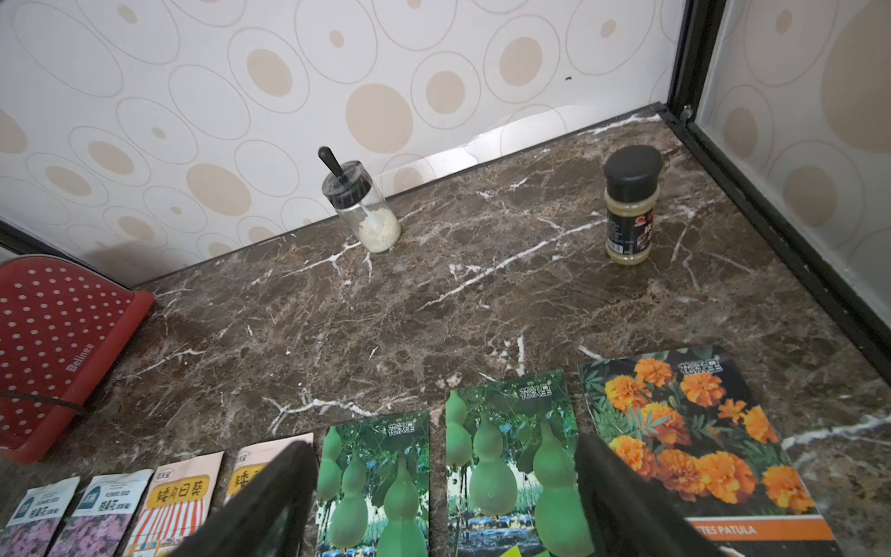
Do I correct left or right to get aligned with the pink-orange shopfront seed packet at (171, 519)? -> Left.
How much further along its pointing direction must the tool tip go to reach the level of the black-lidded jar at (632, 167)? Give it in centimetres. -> 19.3 centimetres.
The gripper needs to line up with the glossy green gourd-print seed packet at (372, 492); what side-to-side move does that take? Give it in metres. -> Left 0.065 metres.
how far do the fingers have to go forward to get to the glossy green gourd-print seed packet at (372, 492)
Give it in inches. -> 4.2 inches.
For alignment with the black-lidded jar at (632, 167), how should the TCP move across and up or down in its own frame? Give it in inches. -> Right 5.7 inches, up 2.0 inches.
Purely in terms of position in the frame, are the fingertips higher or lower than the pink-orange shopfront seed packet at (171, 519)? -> Higher.
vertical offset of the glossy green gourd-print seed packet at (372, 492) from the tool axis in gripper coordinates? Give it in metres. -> Down 0.197 metres.
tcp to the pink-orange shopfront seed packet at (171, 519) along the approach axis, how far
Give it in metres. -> 0.128 metres.
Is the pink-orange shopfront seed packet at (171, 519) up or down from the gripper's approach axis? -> Down.
